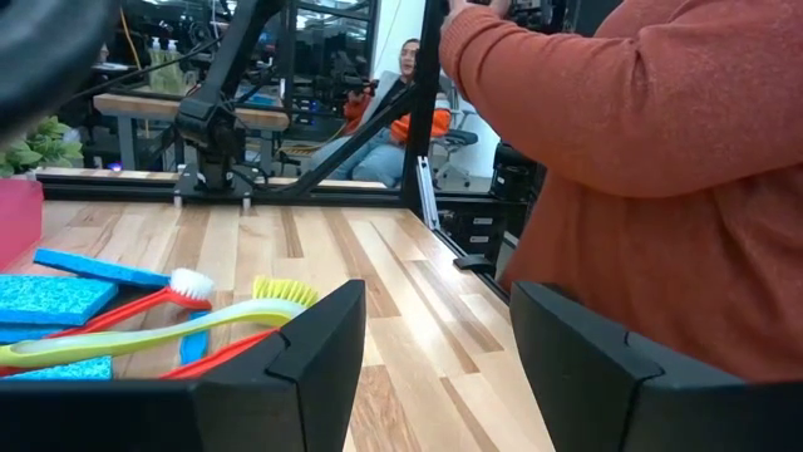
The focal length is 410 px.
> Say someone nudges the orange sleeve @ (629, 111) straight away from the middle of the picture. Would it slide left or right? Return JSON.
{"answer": "right"}
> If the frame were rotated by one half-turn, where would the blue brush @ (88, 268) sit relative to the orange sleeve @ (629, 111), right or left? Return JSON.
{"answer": "right"}
